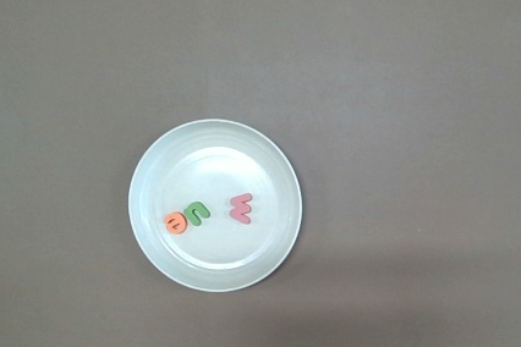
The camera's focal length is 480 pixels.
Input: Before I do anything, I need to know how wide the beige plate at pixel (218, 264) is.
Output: My estimate is 20.0 centimetres.
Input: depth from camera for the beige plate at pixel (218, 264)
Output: The beige plate at pixel (218, 264) sits about 57.1 centimetres away.
